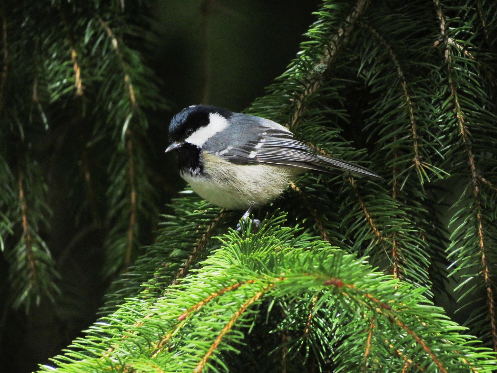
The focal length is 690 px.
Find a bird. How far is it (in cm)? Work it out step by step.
Pixel: (243, 156)
Edge pixels: (170, 144), (380, 177)
Size in the image = √((380 - 170)² + (177 - 144)²) = 213 px
Physical size ≈ 11.6 cm
Depth = focal length × physical size / size in the image = 690 × 11.6 / 213 = 37.6 cm
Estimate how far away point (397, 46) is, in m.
0.329
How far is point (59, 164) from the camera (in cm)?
44.3
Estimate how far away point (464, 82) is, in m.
0.313
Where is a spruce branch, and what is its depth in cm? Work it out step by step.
Pixel: (405, 95)
Edge pixels: (368, 25), (419, 172)
Size in the image = √((419 - 368)² + (172 - 25)²) = 156 px
Physical size ≈ 7.3 cm
Depth = focal length × physical size / size in the image = 690 × 7.3 / 156 = 32.3 cm
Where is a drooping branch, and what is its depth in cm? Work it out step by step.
Pixel: (127, 143)
Edge pixels: (99, 16), (127, 267)
Size in the image = √((127 - 99)² + (267 - 16)²) = 253 px
Physical size ≈ 14.0 cm
Depth = focal length × physical size / size in the image = 690 × 14.0 / 253 = 38.2 cm
